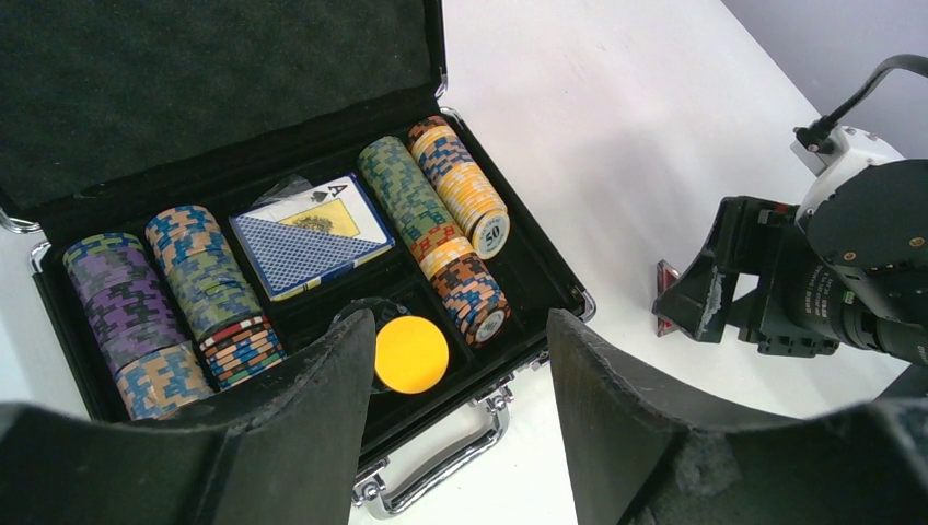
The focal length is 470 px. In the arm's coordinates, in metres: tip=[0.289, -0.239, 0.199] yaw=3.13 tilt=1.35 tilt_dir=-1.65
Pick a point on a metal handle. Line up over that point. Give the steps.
Metal handle: at (468, 448)
Where the gripper would land: (394, 406)
Gap right in the picture ≈ 0.053 m
Gap up in the picture ≈ -0.022 m
Picture right, in the arm's axes = (cos(yaw), sin(yaw)) = (cos(3.13), sin(3.13)) = (-1.000, 0.012)
Picture up, in the arm's axes = (-sin(yaw), cos(yaw)) = (-0.012, -1.000)
Move = gap right × picture right + gap up × picture up = 0.053 × (-1.000, 0.012) + (-0.022) × (-0.012, -1.000) = (-0.053, 0.023) m
New position = tip + move = (0.289, -0.239) + (-0.053, 0.023) = (0.236, -0.216) m
Length of the move = √((-0.053)² + 0.023²) = 0.058 m
Lined up before the move (within 0.02 m)? 0.058 ≥ 0.02, so no
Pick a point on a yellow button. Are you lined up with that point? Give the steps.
Yellow button: at (410, 361)
Where the gripper would land: (394, 406)
Gap right in the picture ≈ 0.008 m
Gap up in the picture ≈ 0.027 m
Picture right, in the arm's axes = (cos(yaw), sin(yaw)) = (cos(3.13), sin(3.13)) = (-1.000, 0.012)
Picture up, in the arm's axes = (-sin(yaw), cos(yaw)) = (-0.012, -1.000)
Move = gap right × picture right + gap up × picture up = 0.008 × (-1.000, 0.012) + 0.027 × (-0.012, -1.000) = (-0.008, -0.027) m
New position = tip + move = (0.289, -0.239) + (-0.008, -0.027) = (0.281, -0.266) m
Length of the move = √((-0.008)² + (-0.027)²) = 0.028 m
Lined up (within 0.02 m)? 0.028 ≥ 0.02, so no
